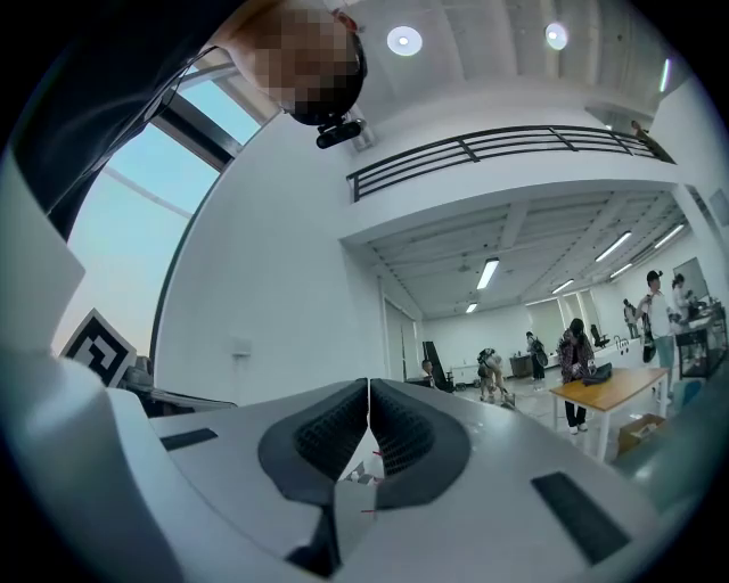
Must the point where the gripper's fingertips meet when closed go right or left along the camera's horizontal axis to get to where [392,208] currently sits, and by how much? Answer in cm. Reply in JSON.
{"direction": "right", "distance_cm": 22.6}

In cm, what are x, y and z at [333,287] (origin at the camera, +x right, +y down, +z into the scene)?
(-32.6, -5.7, 150.8)

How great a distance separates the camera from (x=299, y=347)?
1.02m

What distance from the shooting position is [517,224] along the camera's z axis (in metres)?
1.63

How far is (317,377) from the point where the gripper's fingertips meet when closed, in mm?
1172

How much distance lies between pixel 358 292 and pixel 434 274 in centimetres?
184.7

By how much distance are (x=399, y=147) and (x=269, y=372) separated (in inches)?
131.14

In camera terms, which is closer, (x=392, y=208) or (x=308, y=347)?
(x=308, y=347)

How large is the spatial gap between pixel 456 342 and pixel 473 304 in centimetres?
148.8

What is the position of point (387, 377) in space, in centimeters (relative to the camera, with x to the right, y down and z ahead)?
(24.9, 115.7, 223.5)

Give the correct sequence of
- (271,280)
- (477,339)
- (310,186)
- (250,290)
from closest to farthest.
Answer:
1. (250,290)
2. (271,280)
3. (310,186)
4. (477,339)

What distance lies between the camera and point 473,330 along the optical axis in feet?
16.43

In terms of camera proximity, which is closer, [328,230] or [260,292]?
[260,292]

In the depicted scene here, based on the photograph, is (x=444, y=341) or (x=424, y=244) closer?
(x=424, y=244)

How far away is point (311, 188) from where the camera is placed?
143.9cm

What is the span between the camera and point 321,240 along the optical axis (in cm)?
147.1

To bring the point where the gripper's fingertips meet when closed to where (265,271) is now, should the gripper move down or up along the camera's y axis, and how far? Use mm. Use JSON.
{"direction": "up", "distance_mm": 182}

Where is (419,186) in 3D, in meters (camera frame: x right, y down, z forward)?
(0.490, -1.061, 1.494)

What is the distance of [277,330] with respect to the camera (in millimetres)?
900

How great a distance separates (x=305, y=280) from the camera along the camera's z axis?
47.22 inches

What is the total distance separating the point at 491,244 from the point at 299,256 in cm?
263.4

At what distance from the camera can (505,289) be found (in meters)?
4.04

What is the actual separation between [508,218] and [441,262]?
4.103 feet

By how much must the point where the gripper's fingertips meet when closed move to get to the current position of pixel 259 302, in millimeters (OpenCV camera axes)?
(-586, -8, 721)

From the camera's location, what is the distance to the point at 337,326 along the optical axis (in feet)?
4.78

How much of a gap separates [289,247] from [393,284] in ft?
7.73

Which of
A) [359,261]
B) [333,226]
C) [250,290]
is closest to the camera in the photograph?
[250,290]
